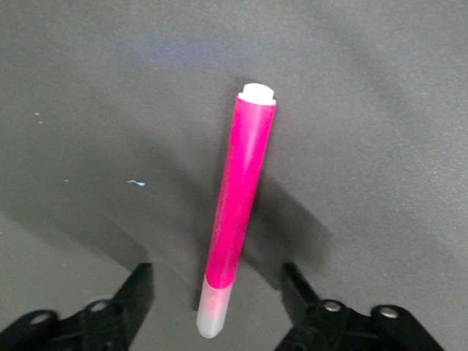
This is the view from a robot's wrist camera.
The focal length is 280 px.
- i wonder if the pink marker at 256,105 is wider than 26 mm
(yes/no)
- No
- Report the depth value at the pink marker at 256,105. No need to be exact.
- Its depth is about 11 cm.
